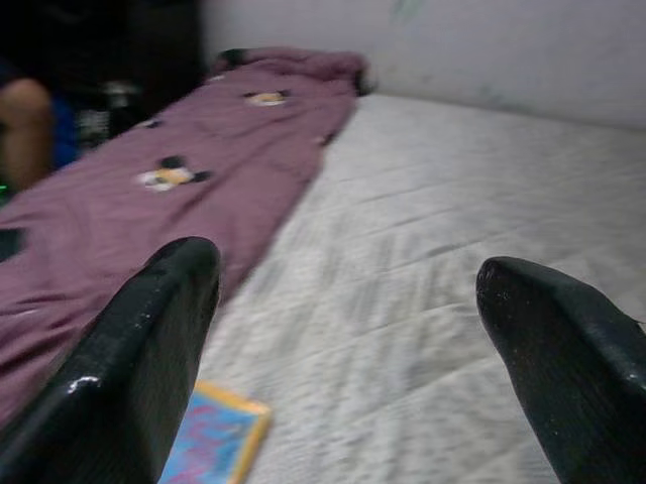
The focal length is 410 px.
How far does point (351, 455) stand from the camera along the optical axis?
40.0 centimetres

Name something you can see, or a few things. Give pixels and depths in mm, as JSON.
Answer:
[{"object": "colourful book", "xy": [217, 444], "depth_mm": 386}]

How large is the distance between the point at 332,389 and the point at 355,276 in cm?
19.5

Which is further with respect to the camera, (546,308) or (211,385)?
(211,385)

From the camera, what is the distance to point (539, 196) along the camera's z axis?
2.814 feet

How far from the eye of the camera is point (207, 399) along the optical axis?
0.420 meters

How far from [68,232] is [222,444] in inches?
17.03

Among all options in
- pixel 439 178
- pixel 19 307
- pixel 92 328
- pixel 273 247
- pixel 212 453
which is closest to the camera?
pixel 92 328

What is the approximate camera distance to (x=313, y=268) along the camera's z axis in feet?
2.038

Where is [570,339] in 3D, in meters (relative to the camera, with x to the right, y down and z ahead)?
(0.040, 0.016, 0.066)

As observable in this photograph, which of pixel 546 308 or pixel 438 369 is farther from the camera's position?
pixel 438 369

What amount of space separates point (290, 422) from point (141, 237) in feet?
1.158

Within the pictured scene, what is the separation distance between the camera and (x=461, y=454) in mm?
407

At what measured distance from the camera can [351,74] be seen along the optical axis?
1242 millimetres

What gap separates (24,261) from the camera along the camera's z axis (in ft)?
1.871

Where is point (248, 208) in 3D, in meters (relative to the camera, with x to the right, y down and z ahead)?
(-0.129, -0.058, 0.696)

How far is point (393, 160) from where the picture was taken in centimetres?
94.3

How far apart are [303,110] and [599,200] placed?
2.371 feet
